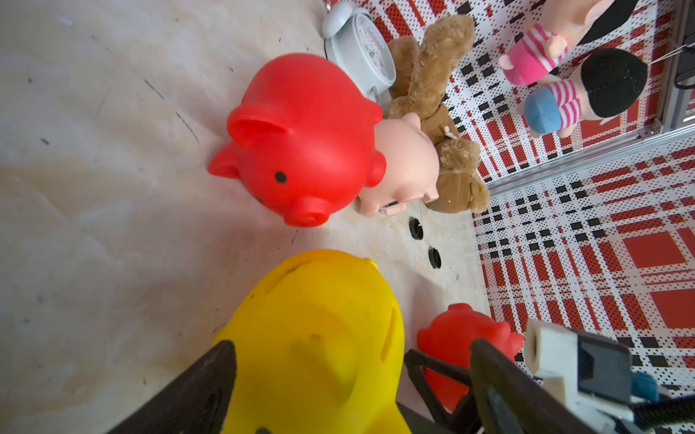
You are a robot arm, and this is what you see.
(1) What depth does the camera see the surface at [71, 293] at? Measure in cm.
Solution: 11.5
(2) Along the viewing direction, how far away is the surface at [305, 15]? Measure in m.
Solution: 0.344
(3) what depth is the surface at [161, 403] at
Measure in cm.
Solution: 6.3
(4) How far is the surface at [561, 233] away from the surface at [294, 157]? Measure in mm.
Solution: 802
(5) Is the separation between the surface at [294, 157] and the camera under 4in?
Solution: no
